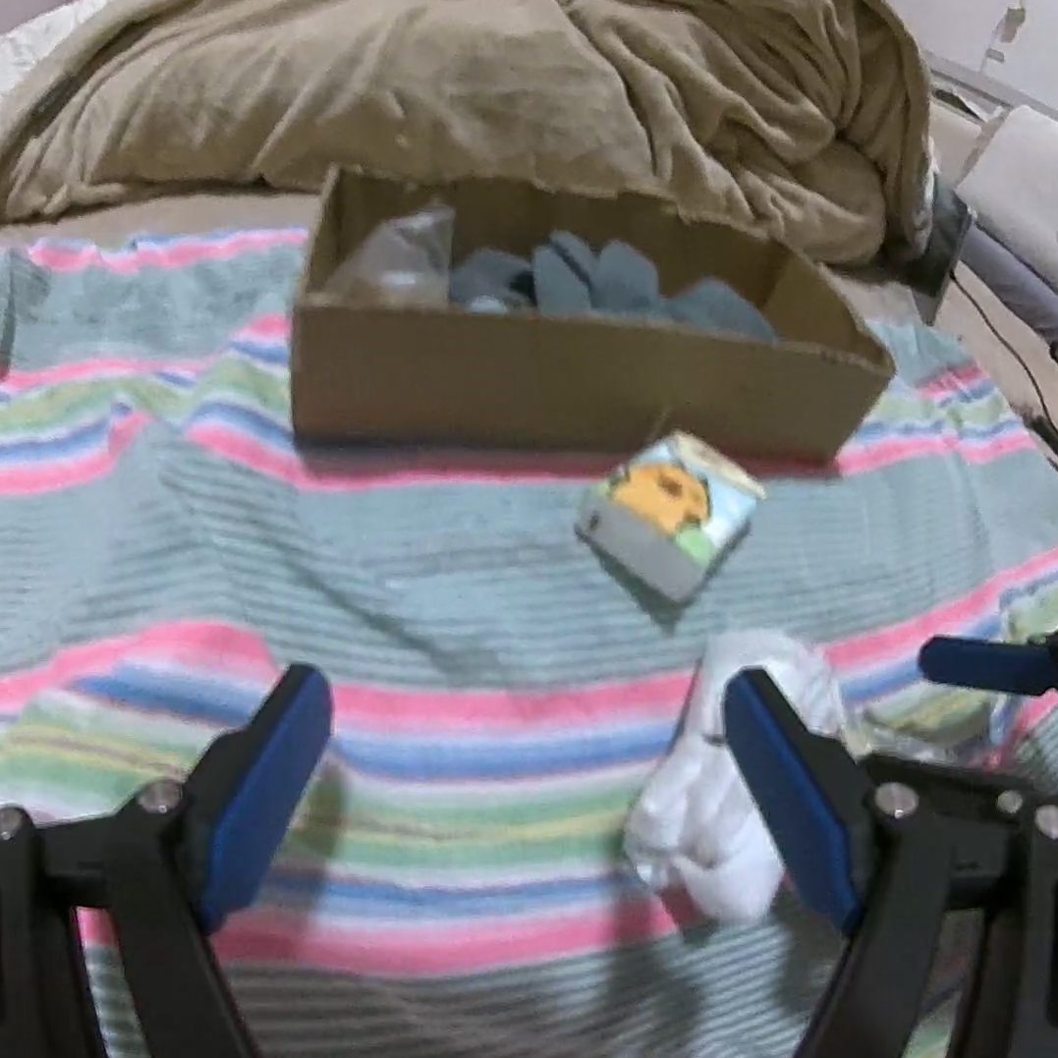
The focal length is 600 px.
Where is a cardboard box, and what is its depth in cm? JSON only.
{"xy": [575, 377], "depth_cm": 21.2}
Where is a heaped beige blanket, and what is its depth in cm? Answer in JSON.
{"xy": [477, 63], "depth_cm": 38.4}
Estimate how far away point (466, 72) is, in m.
0.385
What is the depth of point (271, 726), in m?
0.091
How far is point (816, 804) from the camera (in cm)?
7.3
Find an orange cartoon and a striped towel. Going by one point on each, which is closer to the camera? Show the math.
Orange cartoon: at (671, 514), depth ~ 19.1 cm
Striped towel: at (84, 574), depth ~ 14.9 cm
Depths: 14.9 < 19.1
Closer to the camera: striped towel
